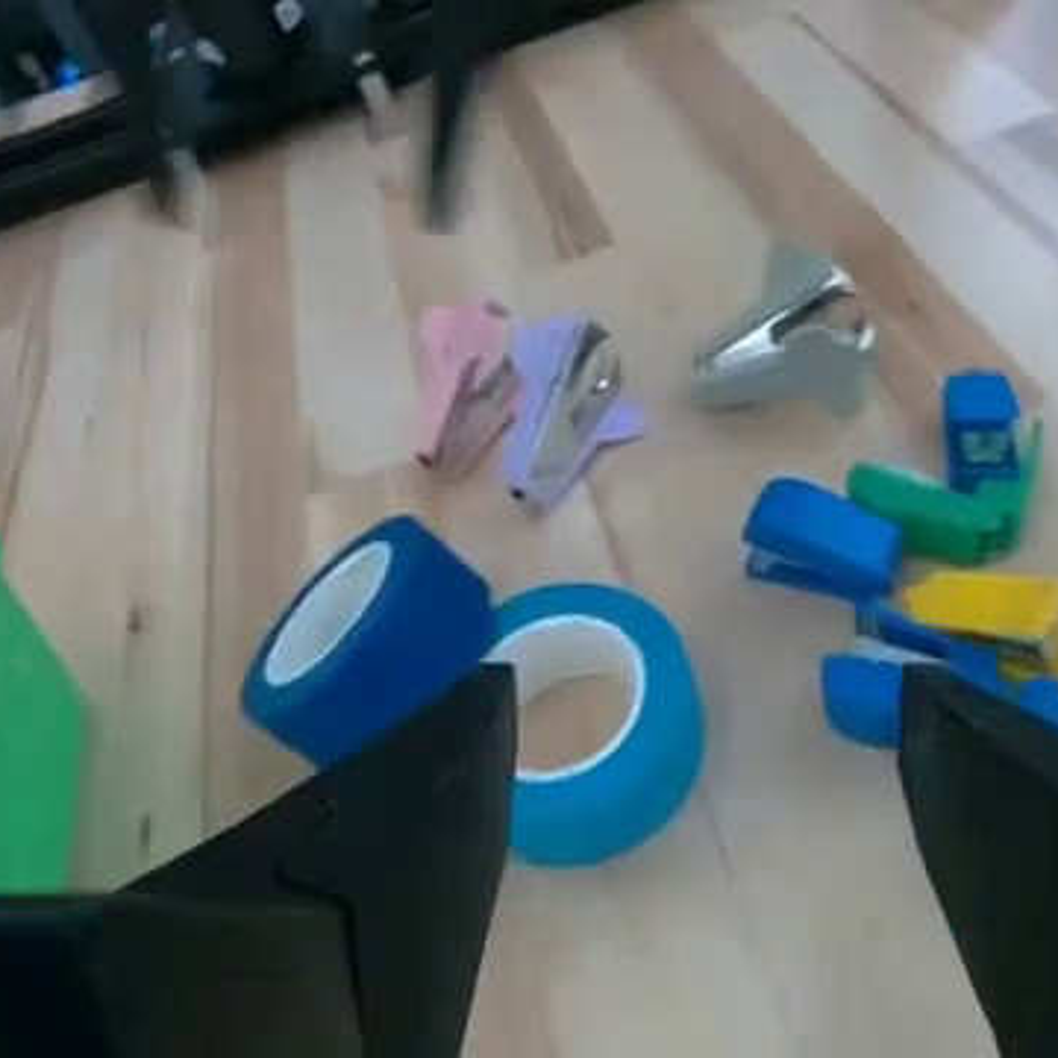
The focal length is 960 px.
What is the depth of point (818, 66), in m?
0.425
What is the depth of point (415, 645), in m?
0.211
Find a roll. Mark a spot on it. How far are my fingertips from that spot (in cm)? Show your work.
Where the fingertips would meet: at (714, 704), depth ≈ 11.0 cm
Roll: at (380, 633), depth ≈ 20.7 cm
Ahead = object depth - fingertip depth = 20.7 - 11.0 = 9.7 cm
Right of the fingertips ≈ -6.4 cm
Down from the fingertips ≈ 0.2 cm
Distance = sqrt(ahead^2 + right^2 + down^2) = sqrt(9.7^2 + (-6.4)^2 + 0.2^2) = 11.6 cm
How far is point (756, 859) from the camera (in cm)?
20.6
